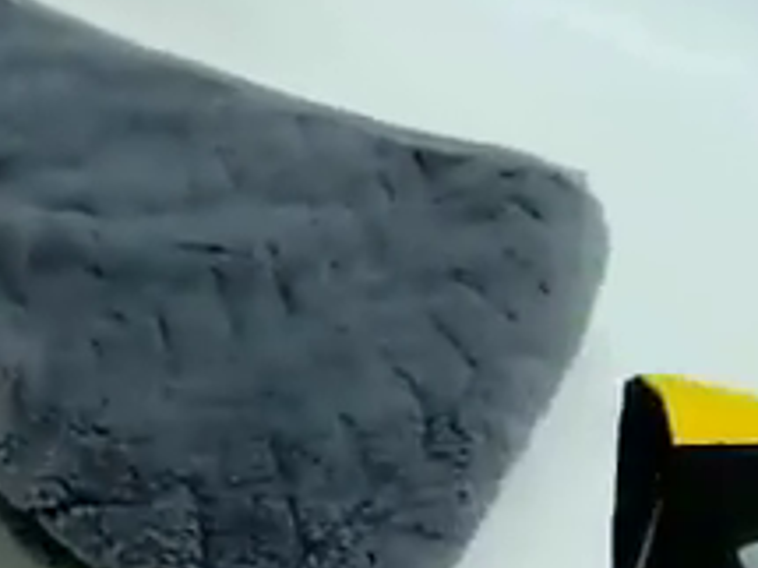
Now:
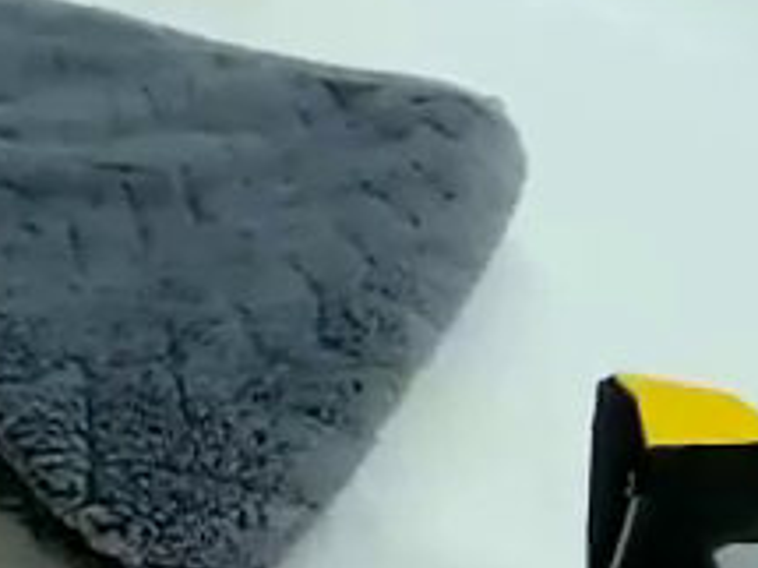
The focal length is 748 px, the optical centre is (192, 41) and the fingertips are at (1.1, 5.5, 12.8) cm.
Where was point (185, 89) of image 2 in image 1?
[264, 154]
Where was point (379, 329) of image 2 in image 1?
[485, 440]
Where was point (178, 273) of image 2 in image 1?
[277, 378]
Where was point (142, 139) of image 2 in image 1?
[224, 212]
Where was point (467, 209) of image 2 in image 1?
[560, 302]
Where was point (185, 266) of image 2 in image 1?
[283, 368]
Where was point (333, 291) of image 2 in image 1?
[437, 398]
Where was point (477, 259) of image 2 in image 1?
[568, 352]
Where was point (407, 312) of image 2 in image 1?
[507, 416]
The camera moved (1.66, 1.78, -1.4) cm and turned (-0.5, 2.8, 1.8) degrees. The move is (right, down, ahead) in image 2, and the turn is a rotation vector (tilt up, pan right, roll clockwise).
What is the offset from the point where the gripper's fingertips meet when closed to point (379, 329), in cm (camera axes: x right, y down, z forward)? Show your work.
Same point in image 1: (485, 440)
Lens distortion: too large to triangulate
Depth ≈ 13.0 cm
Right of the camera ≈ 3.5 cm
Down from the camera ≈ 5.4 cm
Offset = (right, down, depth) - fingertips = (3.5, 5.4, 13.0) - (1.1, 5.5, 12.8) = (2.4, -0.1, 0.2) cm
Would closing now pinch that exact spot? maybe
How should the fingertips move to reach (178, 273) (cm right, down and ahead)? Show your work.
Same point in image 1: (277, 378)
Lens distortion: too large to triangulate
Depth ≈ 14.2 cm
Right of the camera ≈ -0.3 cm
Down from the camera ≈ 4.6 cm
Offset = (right, down, depth) - fingertips = (-0.3, 4.6, 14.2) - (1.1, 5.5, 12.8) = (-1.4, -0.9, 1.4) cm
Would closing now pinch that exact spot? maybe
